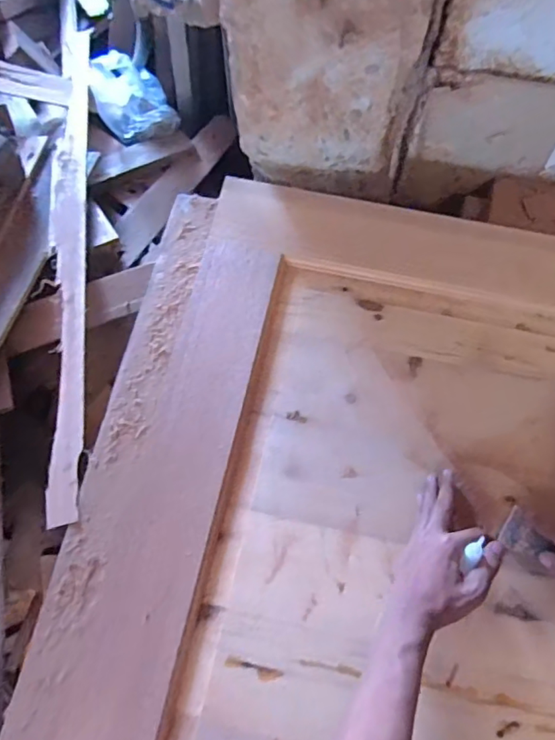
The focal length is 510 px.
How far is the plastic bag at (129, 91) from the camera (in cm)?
92.3
